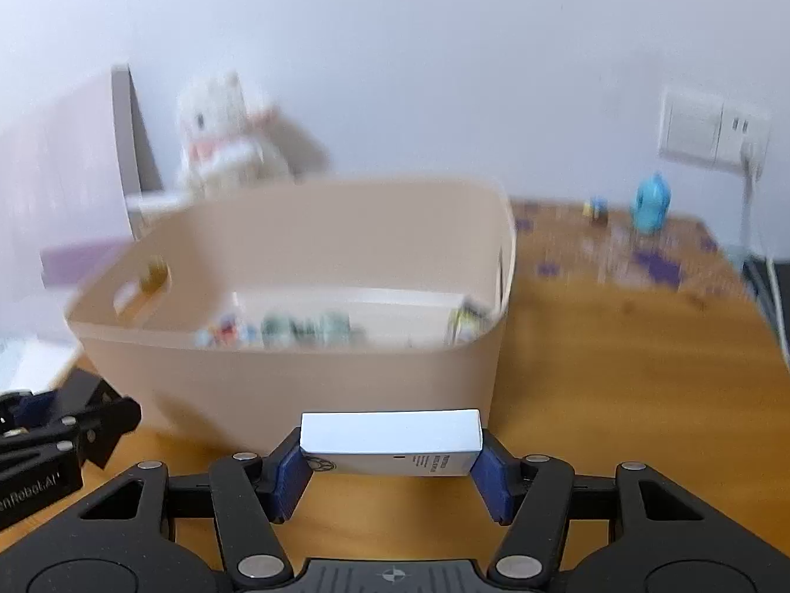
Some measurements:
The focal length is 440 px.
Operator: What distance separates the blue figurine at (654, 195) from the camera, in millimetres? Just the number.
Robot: 438
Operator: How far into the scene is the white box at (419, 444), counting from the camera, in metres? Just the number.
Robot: 0.118
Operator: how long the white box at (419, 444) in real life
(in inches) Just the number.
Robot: 2.0
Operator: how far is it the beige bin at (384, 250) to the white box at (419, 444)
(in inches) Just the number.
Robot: 11.0
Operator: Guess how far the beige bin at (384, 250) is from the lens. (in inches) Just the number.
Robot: 14.8
